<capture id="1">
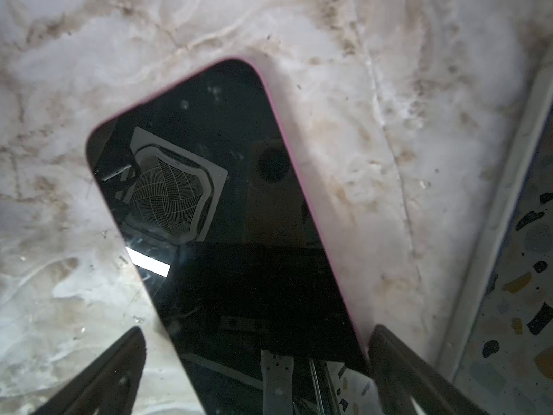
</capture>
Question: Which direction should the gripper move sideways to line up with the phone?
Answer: left

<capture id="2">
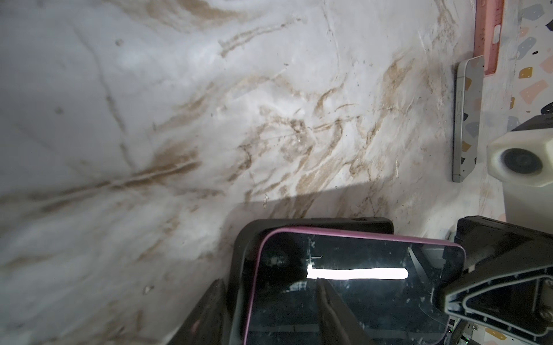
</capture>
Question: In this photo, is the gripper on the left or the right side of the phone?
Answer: left

